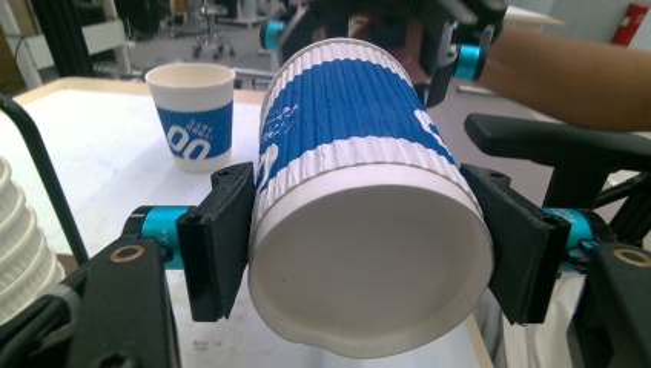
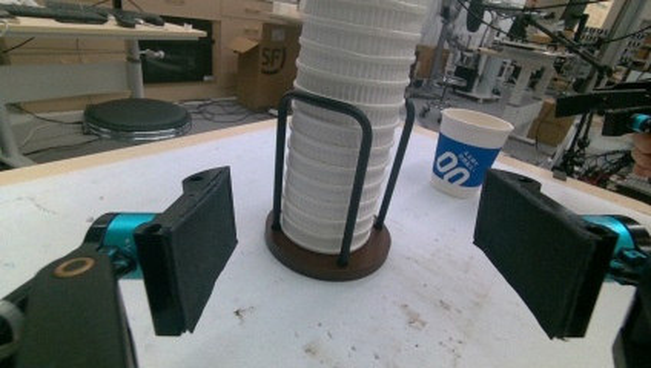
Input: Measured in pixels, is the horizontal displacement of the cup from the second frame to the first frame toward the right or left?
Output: left
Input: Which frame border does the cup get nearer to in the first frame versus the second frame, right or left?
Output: left
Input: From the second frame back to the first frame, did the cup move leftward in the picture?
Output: yes
